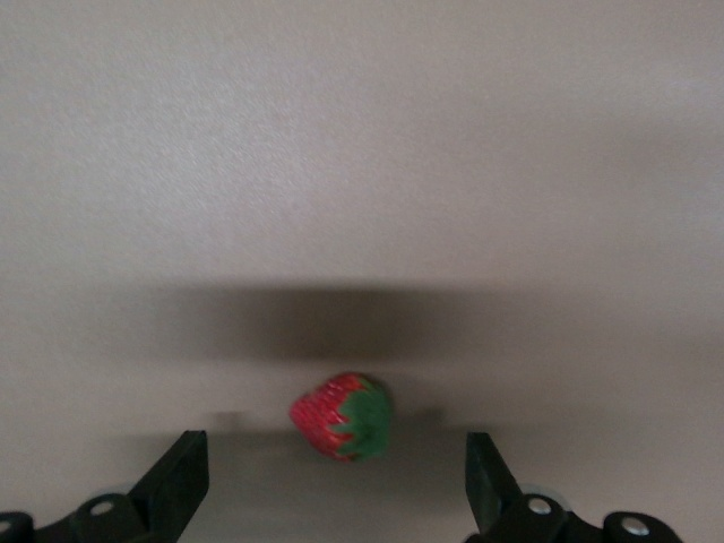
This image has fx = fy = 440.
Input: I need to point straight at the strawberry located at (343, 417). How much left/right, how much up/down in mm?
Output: Right 2 mm and up 10 mm.
